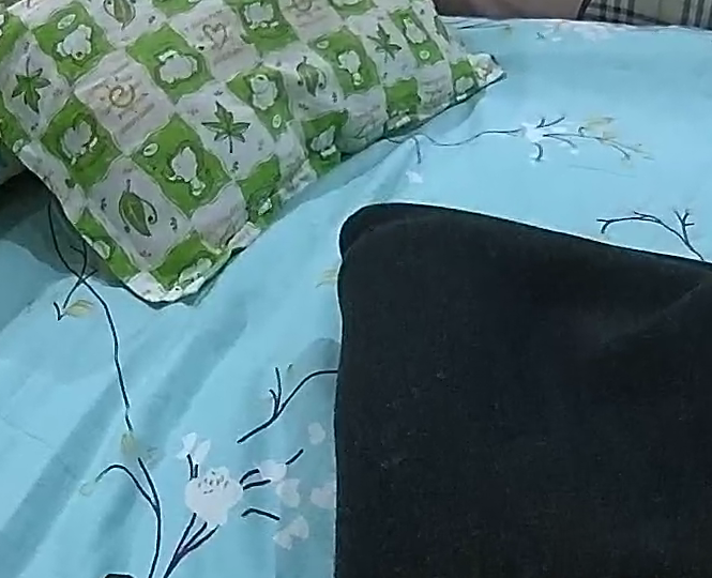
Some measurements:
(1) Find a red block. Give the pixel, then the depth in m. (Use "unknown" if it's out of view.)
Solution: unknown
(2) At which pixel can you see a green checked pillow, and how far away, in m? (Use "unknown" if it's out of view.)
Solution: (214, 80), 0.35 metres
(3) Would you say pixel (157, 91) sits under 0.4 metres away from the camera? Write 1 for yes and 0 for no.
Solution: 1
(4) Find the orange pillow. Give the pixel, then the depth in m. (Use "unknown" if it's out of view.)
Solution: unknown
